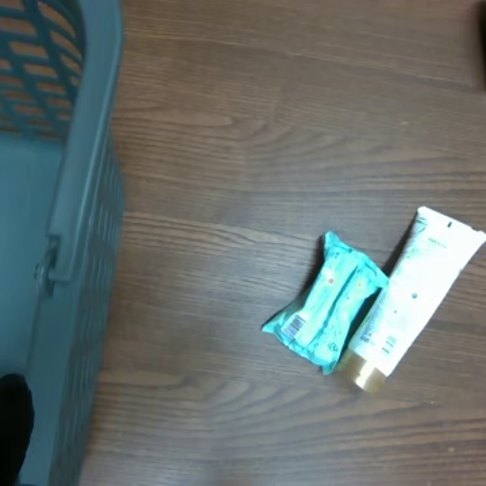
[request] For alignment with the teal packet, would you move the gripper left or right?
[reply] Right.
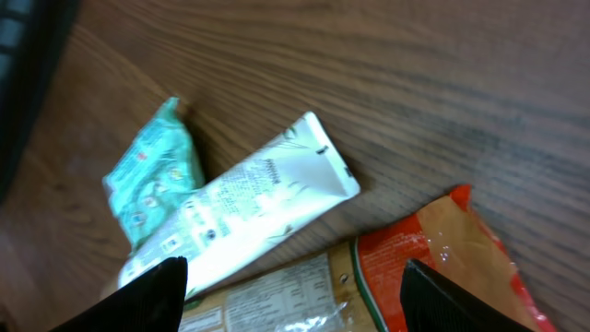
[request] For alignment with the teal packet, would you move the gripper left or right?
[reply] Left.
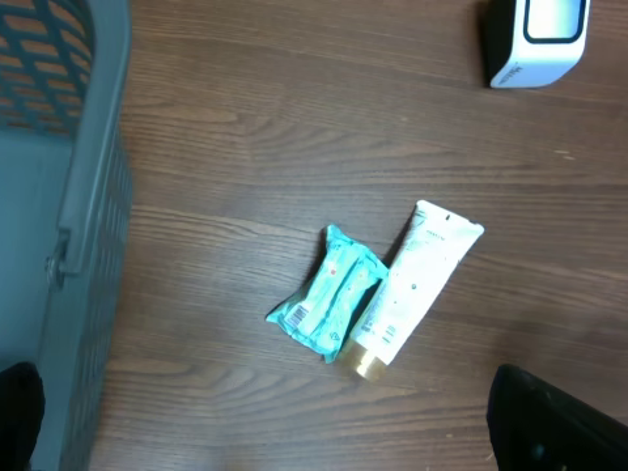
[request] For alignment with the teal packet, would you move the gripper left or right?
[reply] Right.
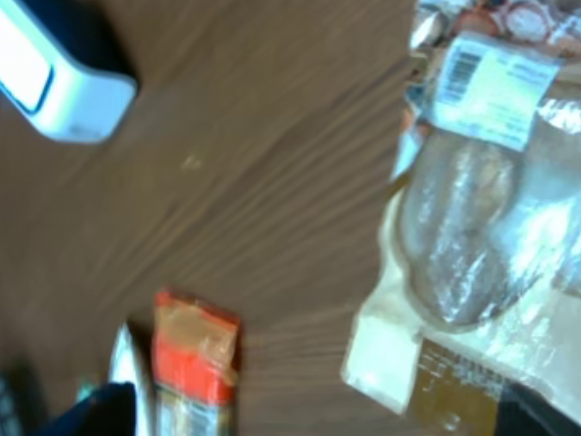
[request] For alignment with the white barcode scanner, would you move the gripper left or right?
[reply] Left.
